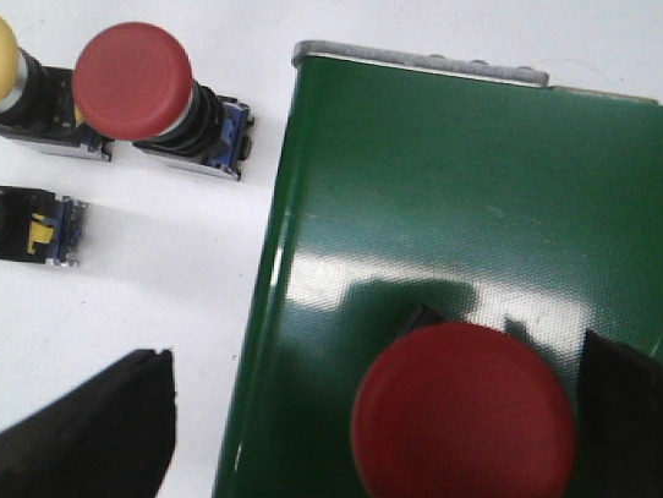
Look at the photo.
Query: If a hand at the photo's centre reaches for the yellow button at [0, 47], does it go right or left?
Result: left
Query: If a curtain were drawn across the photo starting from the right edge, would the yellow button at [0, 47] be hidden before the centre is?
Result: no
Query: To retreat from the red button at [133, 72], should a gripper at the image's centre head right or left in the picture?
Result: right
